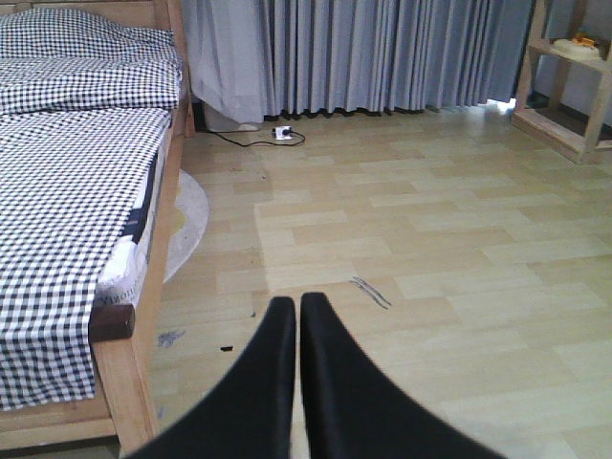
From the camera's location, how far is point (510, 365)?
4.330ft

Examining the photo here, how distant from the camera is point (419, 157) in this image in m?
2.578

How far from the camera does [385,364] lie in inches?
52.02

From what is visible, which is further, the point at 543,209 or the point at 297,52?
the point at 297,52

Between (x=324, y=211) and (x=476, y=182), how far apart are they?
80.6 centimetres

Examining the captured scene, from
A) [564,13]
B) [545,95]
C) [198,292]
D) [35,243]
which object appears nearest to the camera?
[35,243]

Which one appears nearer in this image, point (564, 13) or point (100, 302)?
point (100, 302)

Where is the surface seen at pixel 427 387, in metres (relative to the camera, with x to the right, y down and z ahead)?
(0.347, 0.467, 1.255)

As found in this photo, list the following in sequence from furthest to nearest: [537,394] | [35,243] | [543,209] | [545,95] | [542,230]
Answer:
1. [545,95]
2. [543,209]
3. [542,230]
4. [537,394]
5. [35,243]

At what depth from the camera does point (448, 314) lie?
4.916 feet

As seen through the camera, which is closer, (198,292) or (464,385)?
(464,385)

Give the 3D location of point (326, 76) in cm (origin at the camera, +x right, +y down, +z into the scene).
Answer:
(19.6, -84.7, 302.5)

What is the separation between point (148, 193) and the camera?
3.939 feet

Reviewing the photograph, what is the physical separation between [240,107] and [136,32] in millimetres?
686

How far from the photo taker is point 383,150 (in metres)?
2.660

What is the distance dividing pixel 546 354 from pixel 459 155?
56.83 inches

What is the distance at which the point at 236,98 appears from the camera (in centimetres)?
278.8

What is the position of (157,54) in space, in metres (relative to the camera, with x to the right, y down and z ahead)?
(-0.666, -0.746, 2.294)

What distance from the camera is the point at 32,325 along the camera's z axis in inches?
31.58

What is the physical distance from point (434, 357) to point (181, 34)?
206.2 centimetres

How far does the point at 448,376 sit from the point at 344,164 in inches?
54.69

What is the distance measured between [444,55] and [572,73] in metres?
0.750

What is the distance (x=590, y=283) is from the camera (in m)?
1.640
